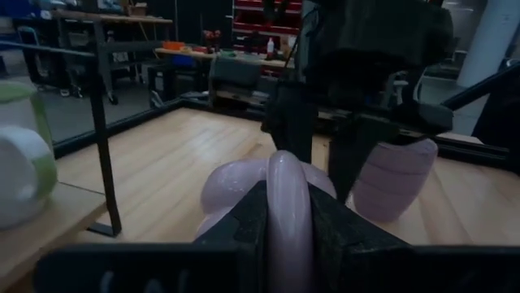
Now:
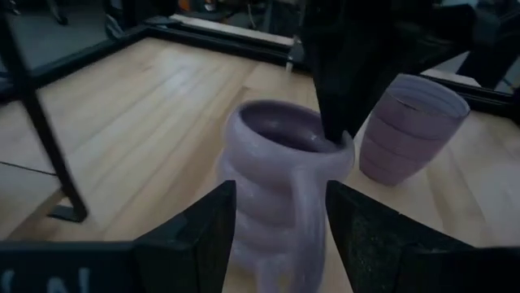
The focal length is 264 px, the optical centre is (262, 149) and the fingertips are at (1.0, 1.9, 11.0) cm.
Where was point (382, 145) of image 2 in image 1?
[375, 185]
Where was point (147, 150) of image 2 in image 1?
[171, 189]
